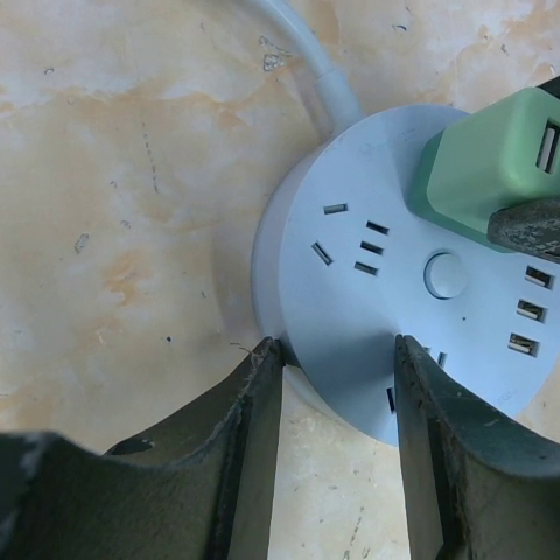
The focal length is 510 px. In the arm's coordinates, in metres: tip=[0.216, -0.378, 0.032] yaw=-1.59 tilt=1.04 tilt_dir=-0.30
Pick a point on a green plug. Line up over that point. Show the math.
Green plug: at (526, 152)
Spot straight below the gripper: (337, 345)
Gap right in the image ≈ 0.020 m
Gap up in the image ≈ 0.043 m
Image right, in the arm's axes = (cos(yaw), sin(yaw)) = (cos(-1.59), sin(-1.59)) = (-0.019, -1.000)
Image up, in the arm's axes = (-sin(yaw), cos(yaw)) = (1.000, -0.019)
Move = gap right · image right + gap up · image up = 0.020 · (-0.019, -1.000) + 0.043 · (1.000, -0.019) = (0.043, -0.021) m
Goal = tip + move = (0.216, -0.378) + (0.043, -0.021) = (0.259, -0.399) m
Length of the move = √(0.043² + (-0.021)²) = 0.048 m
Lined up already (within 0.02 m)? 0.048 ≥ 0.02, so no
